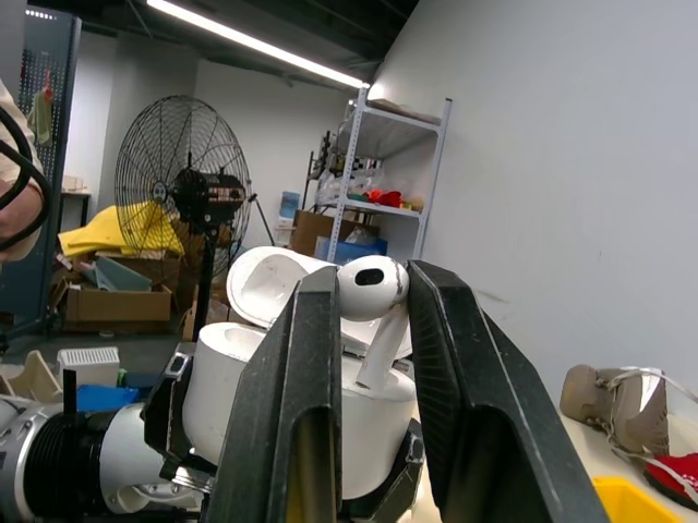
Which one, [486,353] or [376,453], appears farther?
[376,453]

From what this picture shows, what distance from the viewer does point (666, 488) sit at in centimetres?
52.0

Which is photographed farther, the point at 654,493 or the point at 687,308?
the point at 687,308

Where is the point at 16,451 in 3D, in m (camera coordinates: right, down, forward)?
(-0.180, 0.105, 0.234)

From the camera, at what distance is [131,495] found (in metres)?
0.241

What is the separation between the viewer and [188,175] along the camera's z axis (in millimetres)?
1217

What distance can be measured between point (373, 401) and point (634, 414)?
23.68 inches

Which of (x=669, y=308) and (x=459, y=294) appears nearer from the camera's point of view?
(x=459, y=294)

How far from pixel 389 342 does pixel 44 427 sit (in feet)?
0.801

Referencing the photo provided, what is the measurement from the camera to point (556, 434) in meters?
0.059

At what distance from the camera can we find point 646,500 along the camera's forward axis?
35.3 centimetres

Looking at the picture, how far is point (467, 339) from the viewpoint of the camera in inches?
2.63

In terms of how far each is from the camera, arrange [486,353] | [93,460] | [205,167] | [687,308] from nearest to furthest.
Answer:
[486,353] → [93,460] → [687,308] → [205,167]

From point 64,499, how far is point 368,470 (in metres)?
0.220

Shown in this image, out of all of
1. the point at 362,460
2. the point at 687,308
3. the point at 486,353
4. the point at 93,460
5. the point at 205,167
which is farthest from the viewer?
the point at 205,167

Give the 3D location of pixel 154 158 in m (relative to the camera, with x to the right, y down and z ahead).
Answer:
(-0.563, -0.307, 1.273)

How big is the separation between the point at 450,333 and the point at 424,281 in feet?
0.061

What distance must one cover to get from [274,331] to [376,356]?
4.1 cm

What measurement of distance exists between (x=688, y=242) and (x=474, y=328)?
104.1cm

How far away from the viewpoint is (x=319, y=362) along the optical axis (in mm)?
64

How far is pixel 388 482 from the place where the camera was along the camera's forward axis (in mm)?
114

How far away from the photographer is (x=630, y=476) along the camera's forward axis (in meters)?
0.551

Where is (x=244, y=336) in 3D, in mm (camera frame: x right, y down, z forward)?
(-33, 25, 142)
